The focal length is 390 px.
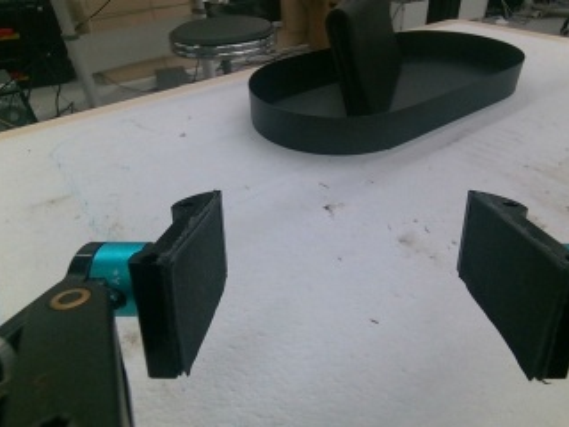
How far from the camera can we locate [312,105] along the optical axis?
1.177 feet

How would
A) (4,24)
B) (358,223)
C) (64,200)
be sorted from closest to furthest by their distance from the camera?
(358,223) < (64,200) < (4,24)

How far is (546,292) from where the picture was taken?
7.0cm

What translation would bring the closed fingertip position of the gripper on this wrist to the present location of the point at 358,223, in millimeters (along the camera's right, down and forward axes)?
(26, -2, 108)

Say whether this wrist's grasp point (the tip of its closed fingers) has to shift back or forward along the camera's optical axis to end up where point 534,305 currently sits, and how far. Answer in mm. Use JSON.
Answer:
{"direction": "back", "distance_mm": 39}

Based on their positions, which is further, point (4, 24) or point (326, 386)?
point (4, 24)

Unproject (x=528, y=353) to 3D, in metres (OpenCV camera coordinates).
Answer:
(0.050, 0.028, 0.075)

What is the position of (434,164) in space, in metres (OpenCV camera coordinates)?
(0.107, -0.035, 0.267)

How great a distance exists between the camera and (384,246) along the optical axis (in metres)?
0.20

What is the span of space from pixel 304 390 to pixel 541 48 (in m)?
0.54

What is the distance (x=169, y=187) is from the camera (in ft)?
0.87

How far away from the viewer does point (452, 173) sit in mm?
256

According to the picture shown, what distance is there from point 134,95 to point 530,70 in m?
2.03

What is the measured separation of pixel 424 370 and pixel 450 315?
32 millimetres

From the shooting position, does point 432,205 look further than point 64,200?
No

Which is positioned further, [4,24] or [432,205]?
[4,24]

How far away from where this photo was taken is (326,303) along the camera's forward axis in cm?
17.7

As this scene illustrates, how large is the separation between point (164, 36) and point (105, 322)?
6.313 feet

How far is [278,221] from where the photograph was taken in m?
0.23

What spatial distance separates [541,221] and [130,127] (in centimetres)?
32.1

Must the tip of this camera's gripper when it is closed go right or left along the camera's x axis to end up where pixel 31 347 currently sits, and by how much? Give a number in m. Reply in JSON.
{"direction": "left", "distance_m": 0.054}

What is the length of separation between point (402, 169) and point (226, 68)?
1.06 m

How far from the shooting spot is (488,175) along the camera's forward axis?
25.2 cm

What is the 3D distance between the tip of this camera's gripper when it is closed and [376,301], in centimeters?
7.6

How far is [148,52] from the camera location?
1.72 m

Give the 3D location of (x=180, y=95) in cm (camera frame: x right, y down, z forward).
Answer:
(-10.5, -12.0, 39.9)

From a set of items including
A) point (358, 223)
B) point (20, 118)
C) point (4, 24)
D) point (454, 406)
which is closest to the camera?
point (454, 406)
